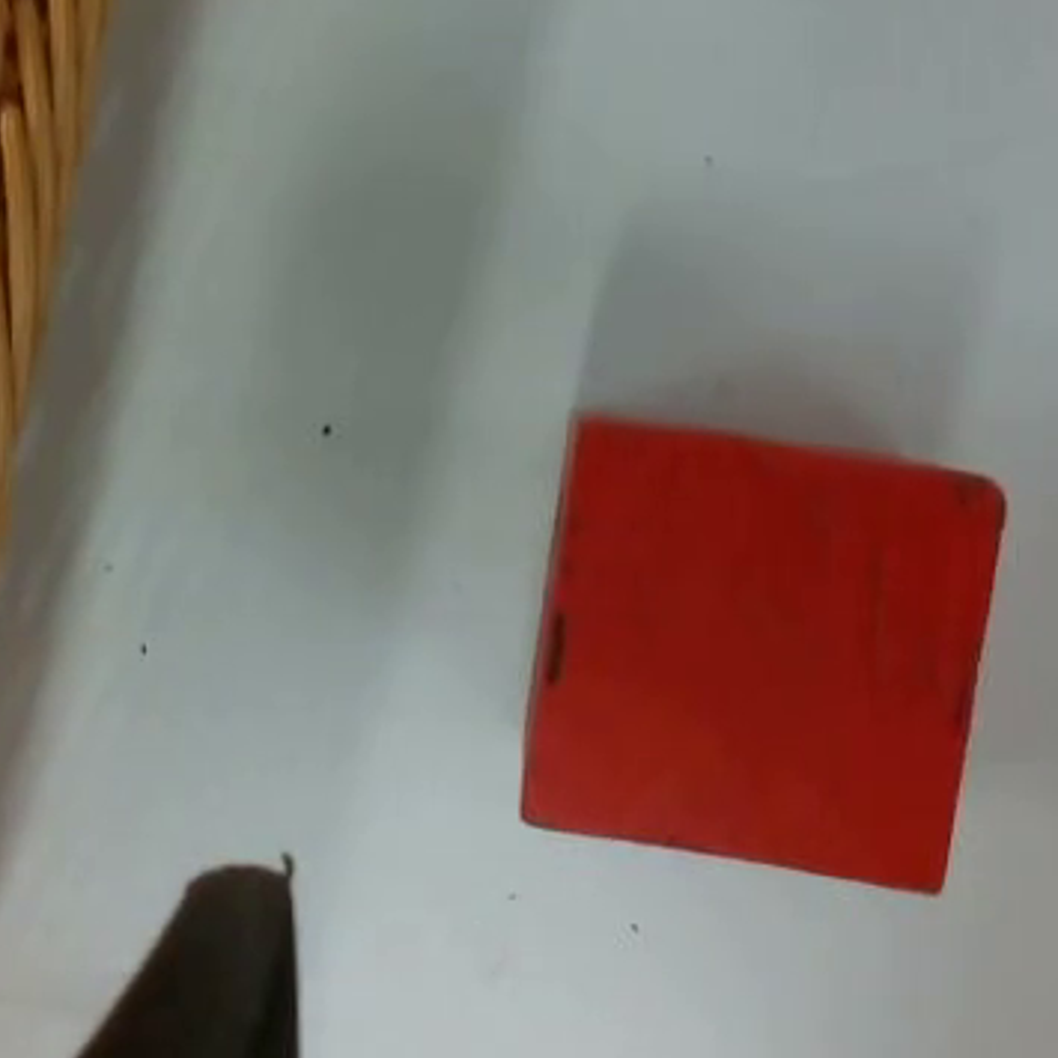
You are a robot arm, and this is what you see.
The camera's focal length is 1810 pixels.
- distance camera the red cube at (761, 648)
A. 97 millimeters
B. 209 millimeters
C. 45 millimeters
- B
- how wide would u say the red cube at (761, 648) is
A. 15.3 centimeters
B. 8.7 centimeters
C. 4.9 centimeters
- C
